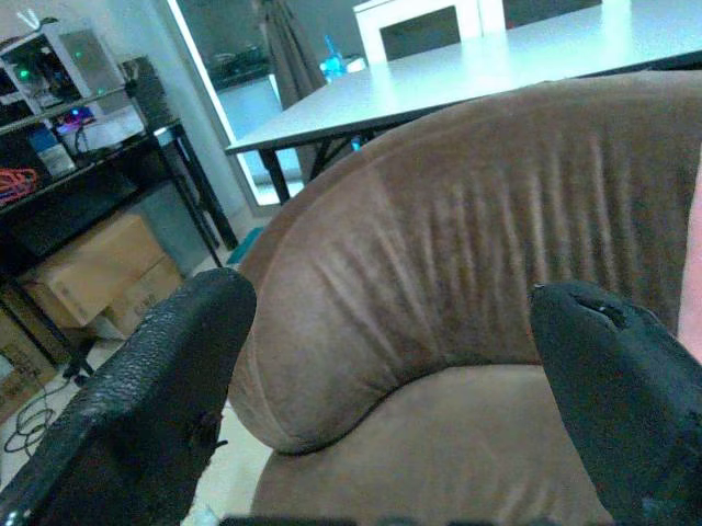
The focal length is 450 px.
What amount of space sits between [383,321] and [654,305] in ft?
1.124

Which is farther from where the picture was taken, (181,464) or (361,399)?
(361,399)

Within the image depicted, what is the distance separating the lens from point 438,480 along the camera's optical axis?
1.738 feet

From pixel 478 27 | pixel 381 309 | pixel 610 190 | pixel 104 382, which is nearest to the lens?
pixel 104 382

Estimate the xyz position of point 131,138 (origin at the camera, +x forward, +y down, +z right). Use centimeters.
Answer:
(170.3, -47.7, -86.1)

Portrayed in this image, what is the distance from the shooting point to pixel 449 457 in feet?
1.823

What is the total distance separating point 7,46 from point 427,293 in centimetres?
178.9

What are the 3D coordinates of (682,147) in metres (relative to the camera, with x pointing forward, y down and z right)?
(0.498, -0.130, 0.367)

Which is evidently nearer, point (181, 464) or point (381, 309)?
point (181, 464)

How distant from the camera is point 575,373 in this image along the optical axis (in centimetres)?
7.7

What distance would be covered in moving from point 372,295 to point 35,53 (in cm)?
172.5

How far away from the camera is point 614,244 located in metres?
0.544

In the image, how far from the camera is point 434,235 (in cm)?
63.5

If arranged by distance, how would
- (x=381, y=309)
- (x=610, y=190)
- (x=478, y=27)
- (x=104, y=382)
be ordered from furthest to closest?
(x=478, y=27) → (x=381, y=309) → (x=610, y=190) → (x=104, y=382)

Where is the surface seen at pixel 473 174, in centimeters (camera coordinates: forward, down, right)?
(61.4, -12.1, 16.2)

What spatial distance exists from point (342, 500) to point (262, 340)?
22.2 centimetres

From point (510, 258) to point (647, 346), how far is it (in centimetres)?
56.7

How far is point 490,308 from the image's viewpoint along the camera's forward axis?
2.083ft

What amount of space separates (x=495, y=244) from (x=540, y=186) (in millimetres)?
95

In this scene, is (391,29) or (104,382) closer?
(104,382)

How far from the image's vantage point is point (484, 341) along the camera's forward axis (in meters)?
0.660

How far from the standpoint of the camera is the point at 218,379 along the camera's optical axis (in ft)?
0.266

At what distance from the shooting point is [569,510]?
1.507 feet
